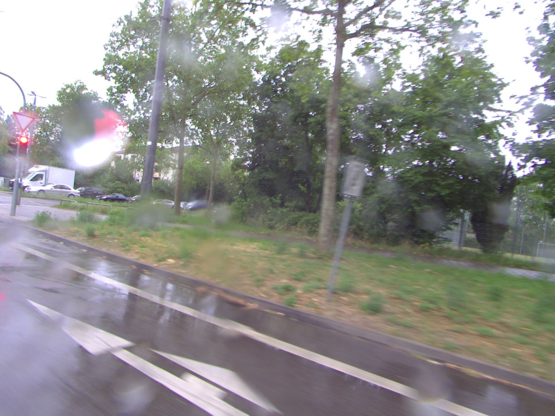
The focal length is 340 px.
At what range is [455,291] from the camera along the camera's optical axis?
6.25 metres

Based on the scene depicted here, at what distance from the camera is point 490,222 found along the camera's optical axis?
16.1 m

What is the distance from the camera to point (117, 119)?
22.1 meters

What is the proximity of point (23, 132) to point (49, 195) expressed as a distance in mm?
18059

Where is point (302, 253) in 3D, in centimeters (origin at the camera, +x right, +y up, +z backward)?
(65, -116, -903)

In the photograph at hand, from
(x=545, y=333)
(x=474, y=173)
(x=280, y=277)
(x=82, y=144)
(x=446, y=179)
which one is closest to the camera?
(x=545, y=333)

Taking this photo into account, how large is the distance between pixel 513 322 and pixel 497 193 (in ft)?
38.0

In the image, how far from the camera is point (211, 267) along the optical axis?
7613 millimetres

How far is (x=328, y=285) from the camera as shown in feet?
22.0

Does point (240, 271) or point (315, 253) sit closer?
point (240, 271)

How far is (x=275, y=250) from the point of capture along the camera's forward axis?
32.0 feet

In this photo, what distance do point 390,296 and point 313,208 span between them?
16742 millimetres

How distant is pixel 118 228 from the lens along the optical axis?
36.2 feet

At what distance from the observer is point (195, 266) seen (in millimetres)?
7737

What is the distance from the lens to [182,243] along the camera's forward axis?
978 cm

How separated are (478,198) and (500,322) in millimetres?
10476

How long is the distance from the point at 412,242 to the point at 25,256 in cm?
1478

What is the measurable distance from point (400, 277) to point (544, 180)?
9071mm

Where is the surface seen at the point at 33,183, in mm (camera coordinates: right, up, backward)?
(-23040, 2234, -31357)

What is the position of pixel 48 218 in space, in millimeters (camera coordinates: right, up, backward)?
(-8139, -348, -11792)

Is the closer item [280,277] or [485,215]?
[280,277]

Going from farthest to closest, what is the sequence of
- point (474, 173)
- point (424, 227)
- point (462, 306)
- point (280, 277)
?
1. point (424, 227)
2. point (474, 173)
3. point (280, 277)
4. point (462, 306)

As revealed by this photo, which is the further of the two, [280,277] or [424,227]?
[424,227]
